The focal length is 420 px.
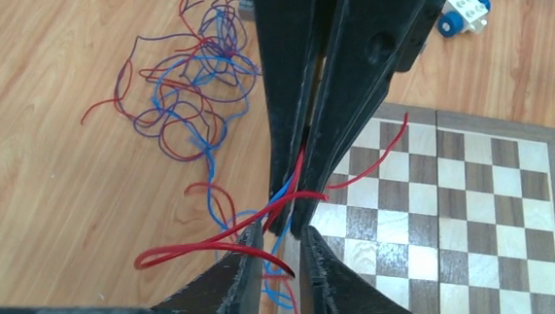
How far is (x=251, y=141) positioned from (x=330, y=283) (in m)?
0.35

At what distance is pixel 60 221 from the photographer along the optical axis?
0.39 m

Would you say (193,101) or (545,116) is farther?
(545,116)

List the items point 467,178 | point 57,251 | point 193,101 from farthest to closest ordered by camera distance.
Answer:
point 193,101, point 467,178, point 57,251

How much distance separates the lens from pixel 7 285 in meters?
0.36

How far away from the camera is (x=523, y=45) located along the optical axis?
0.51 meters

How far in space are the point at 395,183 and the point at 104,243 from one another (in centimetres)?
27.8

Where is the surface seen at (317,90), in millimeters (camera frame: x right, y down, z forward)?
(13, -21, 137)

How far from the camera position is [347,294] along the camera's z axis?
3.34 inches

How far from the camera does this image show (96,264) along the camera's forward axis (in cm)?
37.5

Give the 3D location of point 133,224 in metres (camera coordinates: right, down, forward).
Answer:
(-0.134, 0.063, 0.391)

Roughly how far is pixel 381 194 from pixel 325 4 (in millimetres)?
299

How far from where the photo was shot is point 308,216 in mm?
154

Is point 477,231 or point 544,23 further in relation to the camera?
point 544,23

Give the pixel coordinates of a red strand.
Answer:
(176,251)

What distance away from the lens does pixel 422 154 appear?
41.6cm

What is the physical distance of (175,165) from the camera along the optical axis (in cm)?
41.6

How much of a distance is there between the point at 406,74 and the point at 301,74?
1.257 ft
